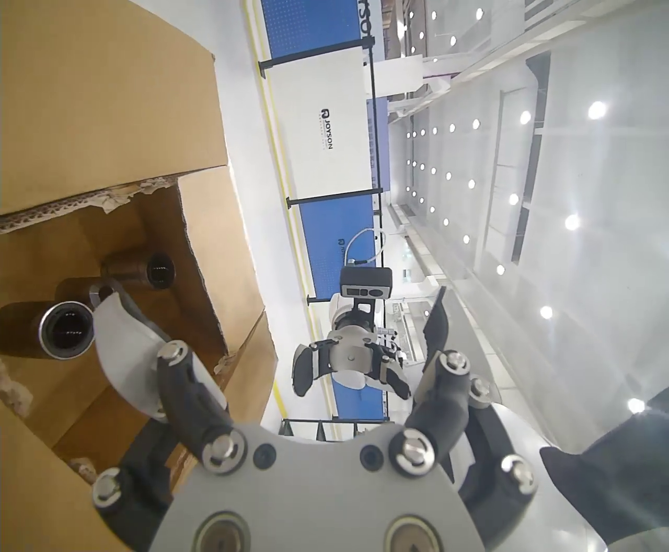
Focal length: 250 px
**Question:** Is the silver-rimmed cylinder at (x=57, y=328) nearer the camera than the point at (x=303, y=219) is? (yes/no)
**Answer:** yes

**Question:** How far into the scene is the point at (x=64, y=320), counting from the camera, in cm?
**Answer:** The depth is 20.4 cm.

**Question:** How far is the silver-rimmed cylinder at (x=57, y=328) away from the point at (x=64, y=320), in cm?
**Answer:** I get 0.8 cm.

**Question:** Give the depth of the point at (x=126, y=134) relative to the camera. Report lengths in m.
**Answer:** Roughly 0.165 m from the viewpoint.

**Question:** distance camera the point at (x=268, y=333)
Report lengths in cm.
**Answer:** Around 44.8 cm.

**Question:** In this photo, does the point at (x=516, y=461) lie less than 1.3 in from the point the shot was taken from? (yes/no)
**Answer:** no

